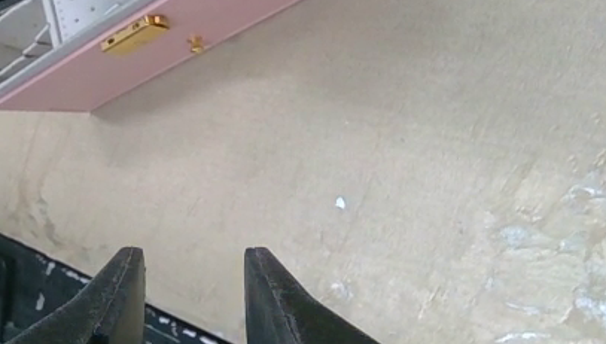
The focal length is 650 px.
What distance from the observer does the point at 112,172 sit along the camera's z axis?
41.1 cm

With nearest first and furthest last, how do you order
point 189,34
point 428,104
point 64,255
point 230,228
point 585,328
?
point 585,328 → point 428,104 → point 189,34 → point 230,228 → point 64,255

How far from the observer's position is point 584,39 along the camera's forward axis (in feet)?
0.909

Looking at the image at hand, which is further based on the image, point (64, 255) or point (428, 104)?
point (64, 255)

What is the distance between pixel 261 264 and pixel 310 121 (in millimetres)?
214

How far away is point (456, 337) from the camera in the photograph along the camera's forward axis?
0.307 m

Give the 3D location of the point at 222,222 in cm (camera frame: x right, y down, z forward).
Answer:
(-4.7, 2.9, 36.9)

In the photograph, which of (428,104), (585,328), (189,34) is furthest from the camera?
(189,34)

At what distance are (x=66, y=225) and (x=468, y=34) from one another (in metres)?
0.290

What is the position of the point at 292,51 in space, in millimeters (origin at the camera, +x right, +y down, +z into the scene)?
(-7, -63, 342)

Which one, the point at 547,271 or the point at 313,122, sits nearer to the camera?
the point at 547,271

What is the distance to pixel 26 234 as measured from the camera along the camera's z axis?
45.8 cm

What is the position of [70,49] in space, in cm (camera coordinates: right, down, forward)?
(-11.5, -6.1, 31.0)

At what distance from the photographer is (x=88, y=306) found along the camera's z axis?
100mm

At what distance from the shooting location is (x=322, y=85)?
13.17 inches

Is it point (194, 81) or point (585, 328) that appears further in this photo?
point (194, 81)

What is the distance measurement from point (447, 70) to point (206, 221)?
0.158 m

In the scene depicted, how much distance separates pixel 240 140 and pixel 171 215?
0.068m

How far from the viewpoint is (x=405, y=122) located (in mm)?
314

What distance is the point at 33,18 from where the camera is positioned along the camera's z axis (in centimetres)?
34.1

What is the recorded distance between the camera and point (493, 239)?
297 mm

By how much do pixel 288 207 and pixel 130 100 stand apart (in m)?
0.130

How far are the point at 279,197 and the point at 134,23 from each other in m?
0.119
